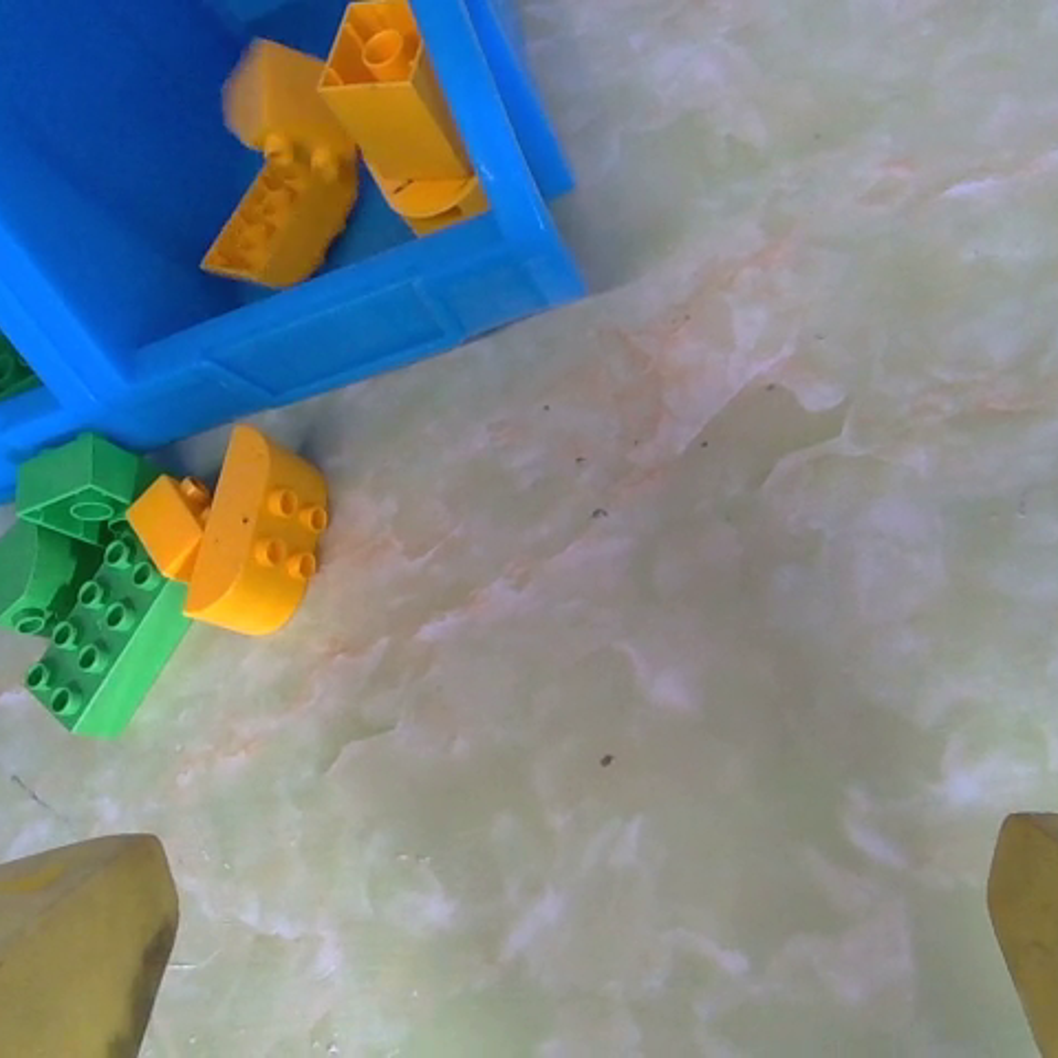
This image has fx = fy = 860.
the green brick near (124, 629) est. width	4 cm.
length of the green brick near (124, 629)	6 cm.
